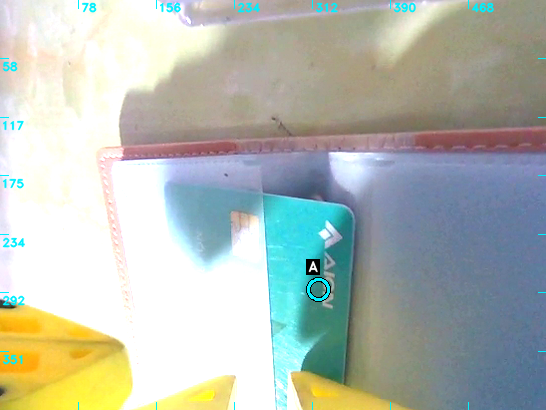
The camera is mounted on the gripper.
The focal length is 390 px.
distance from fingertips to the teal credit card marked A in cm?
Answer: 2.9 centimeters in a straight line.
